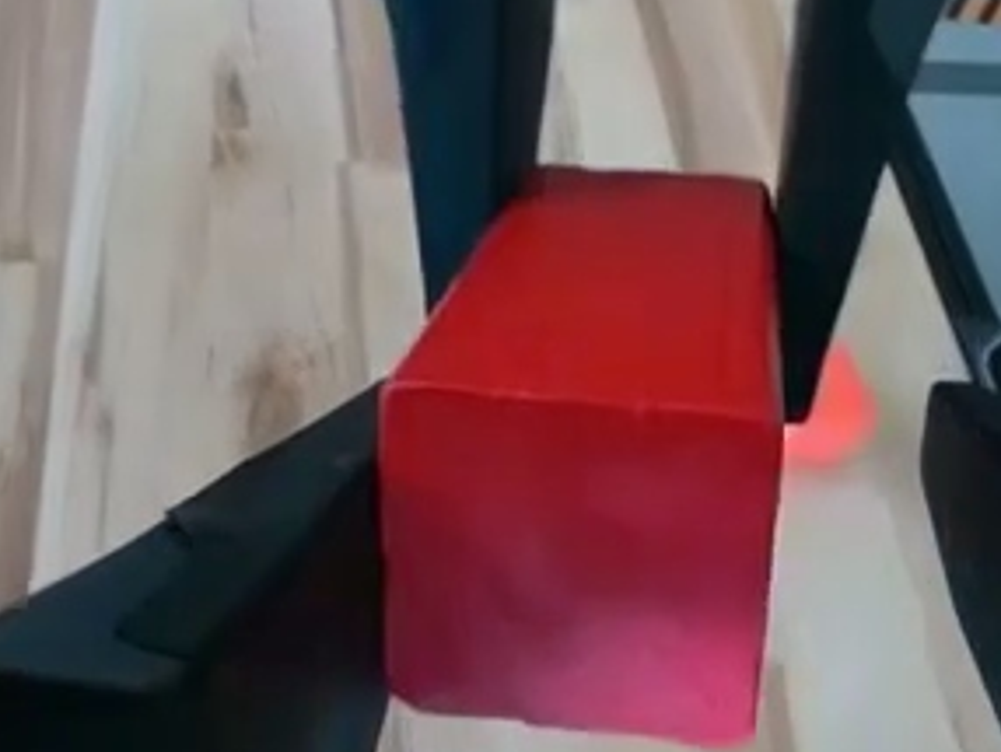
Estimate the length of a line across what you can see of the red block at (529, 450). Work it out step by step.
Physical size: about 3.0 cm
Edge pixels: (384, 442), (778, 464)
Apparent size = sqrt((778 - 384)^2 + (464 - 442)^2) = 395 px
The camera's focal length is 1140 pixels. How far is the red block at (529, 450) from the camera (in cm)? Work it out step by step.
Distance = focal length * physical size / apparent size = 1140 * 3.0 / 395 = 8.7 cm
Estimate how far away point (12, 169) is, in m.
0.39
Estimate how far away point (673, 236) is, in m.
0.12
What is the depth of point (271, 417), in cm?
35.5
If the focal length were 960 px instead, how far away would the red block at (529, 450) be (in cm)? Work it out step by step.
Distance = focal length * physical size / apparent size = 960 * 3.0 / 395 = 7.3 cm
